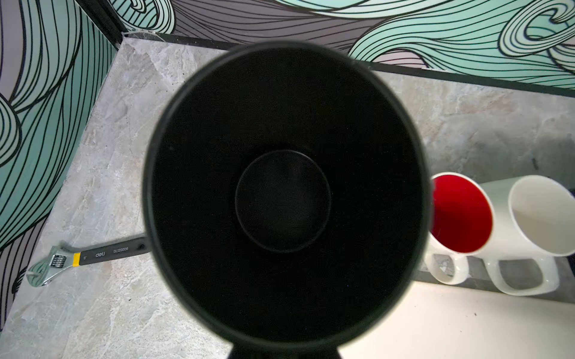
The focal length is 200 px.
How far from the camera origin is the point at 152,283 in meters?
0.267

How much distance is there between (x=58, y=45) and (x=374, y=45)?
0.520 meters

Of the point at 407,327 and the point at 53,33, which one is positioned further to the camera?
the point at 53,33

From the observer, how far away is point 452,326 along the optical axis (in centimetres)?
25.9

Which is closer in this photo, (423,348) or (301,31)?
(423,348)

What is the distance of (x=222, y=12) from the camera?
35.0 centimetres

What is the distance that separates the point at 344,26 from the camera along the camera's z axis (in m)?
0.345

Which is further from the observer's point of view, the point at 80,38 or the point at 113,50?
the point at 113,50

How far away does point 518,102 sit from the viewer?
0.354 metres

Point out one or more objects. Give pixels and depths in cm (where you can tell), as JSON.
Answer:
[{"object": "yellow-banded adjustable wrench", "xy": [87, 256], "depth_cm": 26.4}, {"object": "matte black ceramic mug", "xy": [283, 199]}]

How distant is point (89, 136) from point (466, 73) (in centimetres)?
67.4

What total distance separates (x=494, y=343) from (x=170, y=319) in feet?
1.356

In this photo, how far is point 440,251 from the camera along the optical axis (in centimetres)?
22.0

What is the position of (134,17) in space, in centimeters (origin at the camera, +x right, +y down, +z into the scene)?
(-27.7, -29.2, 37.6)

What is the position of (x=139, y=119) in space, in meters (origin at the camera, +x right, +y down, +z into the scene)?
(-0.234, -0.100, 0.328)

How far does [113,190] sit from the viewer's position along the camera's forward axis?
0.297 m

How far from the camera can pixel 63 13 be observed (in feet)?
1.041

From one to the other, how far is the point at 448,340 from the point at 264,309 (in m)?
0.320
